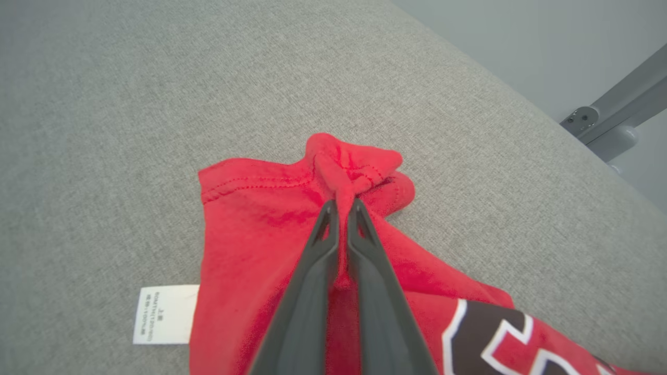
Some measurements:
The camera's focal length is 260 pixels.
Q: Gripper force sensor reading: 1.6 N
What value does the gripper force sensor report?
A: 1.6 N
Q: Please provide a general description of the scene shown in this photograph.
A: A two-fingered gripper is positioned over a red fabric item, with a fold of the fabric between its dark fingers. The fabric bears a black and white design and has a white label at its side, and it lies on a grey textured surface. A grey metallic structure is partly visible beyond the edge of the surface.
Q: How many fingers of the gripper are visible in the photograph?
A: Two gripper fingers are visible.
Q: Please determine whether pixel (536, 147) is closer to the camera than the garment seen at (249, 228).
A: No.
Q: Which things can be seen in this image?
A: The image shows a red fabric item with a black and white design, a white label, two dark gripper fingers, a grey textured surface and part of a grey metallic structure.
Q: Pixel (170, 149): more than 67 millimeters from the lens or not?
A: Yes.
